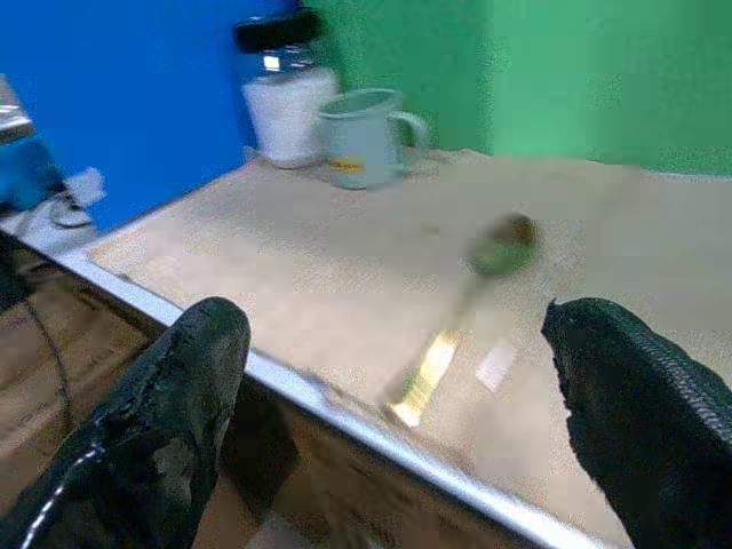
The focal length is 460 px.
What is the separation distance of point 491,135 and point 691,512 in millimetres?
447

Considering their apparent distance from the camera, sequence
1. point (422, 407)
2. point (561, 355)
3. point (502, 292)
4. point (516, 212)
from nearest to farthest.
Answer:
point (561, 355), point (422, 407), point (502, 292), point (516, 212)

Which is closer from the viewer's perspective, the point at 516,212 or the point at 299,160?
the point at 516,212

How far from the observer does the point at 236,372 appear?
0.092m

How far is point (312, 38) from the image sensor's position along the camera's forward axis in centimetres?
48.1

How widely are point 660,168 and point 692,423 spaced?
1.318 feet

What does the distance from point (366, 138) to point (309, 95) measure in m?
0.115

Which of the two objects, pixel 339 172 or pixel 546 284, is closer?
pixel 546 284

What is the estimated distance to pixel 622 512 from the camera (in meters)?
0.074

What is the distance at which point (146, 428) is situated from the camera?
2.41 inches

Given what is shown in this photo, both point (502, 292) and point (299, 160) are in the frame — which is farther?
point (299, 160)

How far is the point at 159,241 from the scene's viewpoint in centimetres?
45.7

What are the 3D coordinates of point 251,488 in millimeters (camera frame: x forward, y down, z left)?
(816, 387, 203)

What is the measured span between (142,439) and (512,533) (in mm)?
174

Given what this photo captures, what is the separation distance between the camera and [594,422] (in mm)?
81

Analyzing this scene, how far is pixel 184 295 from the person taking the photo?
14.52 inches

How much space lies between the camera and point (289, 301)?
1.096ft

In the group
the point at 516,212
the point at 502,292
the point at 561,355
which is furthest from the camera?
the point at 516,212

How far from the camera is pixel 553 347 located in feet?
0.324

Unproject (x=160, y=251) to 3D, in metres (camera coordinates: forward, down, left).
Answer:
(0.440, -0.018, 0.196)

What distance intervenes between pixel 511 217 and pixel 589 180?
0.088 metres

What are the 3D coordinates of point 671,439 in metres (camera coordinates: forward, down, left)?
(0.063, 0.023, -0.042)

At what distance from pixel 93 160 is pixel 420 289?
368 millimetres
